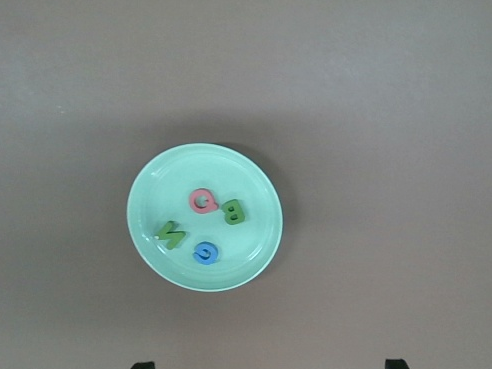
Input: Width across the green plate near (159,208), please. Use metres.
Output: About 0.20 metres, judging by the image.
